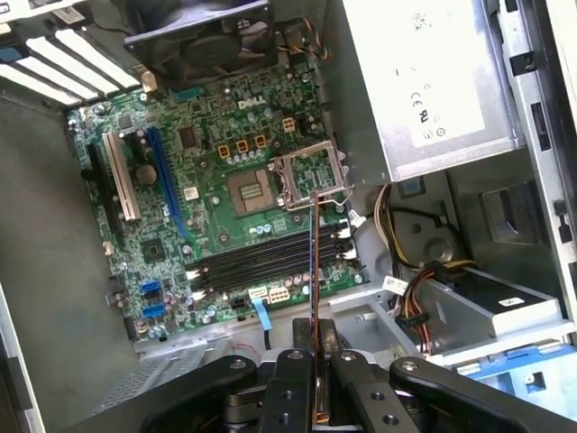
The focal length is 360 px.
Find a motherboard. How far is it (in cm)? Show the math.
Pixel: (203, 176)
Edges: (98, 225), (345, 170)
Size in pixels = sqrt((345 - 98)**2 + (225 - 170)**2) = 253 px
Real size ~ 25.0 cm
Depth = focal length * real size / size in pixels = 360 * 25.0 / 253 = 35.6 cm
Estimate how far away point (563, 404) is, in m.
0.20
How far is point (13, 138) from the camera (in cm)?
28.0
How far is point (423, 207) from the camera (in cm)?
36.2
